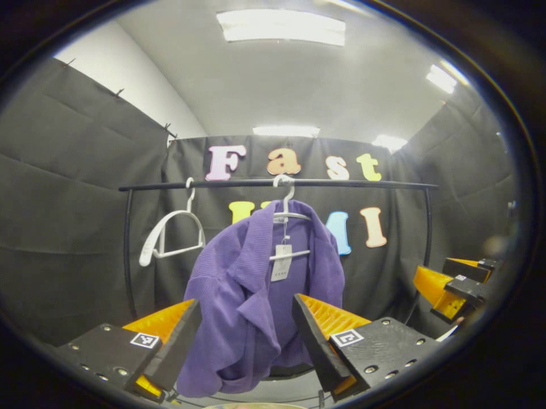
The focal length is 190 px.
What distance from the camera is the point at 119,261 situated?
64.9cm

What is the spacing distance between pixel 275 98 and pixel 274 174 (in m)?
1.469

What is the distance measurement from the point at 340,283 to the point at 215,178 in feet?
3.223

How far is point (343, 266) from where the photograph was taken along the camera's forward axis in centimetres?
91.5

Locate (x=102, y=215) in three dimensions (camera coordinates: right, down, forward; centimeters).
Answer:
(-80.3, 5.9, 57.9)

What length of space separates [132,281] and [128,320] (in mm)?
293

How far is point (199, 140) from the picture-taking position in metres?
1.134

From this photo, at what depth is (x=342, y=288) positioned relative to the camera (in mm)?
335

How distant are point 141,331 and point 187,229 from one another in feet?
3.326

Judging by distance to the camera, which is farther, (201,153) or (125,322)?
(201,153)

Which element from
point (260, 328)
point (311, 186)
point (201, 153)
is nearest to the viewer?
point (260, 328)

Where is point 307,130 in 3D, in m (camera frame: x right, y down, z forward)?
(0.552, -1.229, 2.481)

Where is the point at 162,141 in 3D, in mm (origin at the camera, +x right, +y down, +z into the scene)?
(-771, -526, 1055)

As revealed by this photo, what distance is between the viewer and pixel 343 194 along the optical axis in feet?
3.611

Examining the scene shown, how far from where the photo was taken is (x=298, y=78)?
1545 millimetres

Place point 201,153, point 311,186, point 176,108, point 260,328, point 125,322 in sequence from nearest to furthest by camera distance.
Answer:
1. point 260,328
2. point 311,186
3. point 125,322
4. point 201,153
5. point 176,108

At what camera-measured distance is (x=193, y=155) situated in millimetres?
1099

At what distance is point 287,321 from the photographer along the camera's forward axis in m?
0.350

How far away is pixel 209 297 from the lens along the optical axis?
0.705ft

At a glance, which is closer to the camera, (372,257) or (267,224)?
(267,224)

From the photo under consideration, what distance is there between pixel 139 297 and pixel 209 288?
36.95 inches

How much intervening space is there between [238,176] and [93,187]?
867 millimetres

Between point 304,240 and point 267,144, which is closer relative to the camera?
point 304,240
